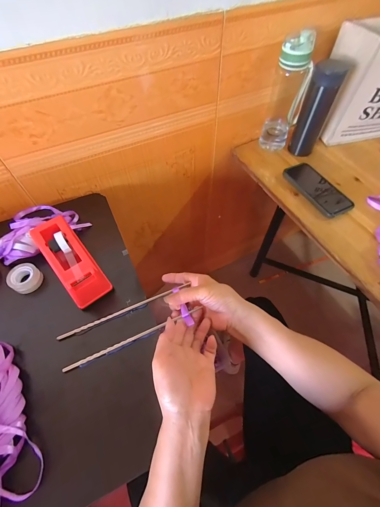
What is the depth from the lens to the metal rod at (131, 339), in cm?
37.1
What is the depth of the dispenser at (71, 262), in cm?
40.6
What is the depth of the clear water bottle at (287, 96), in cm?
57.1
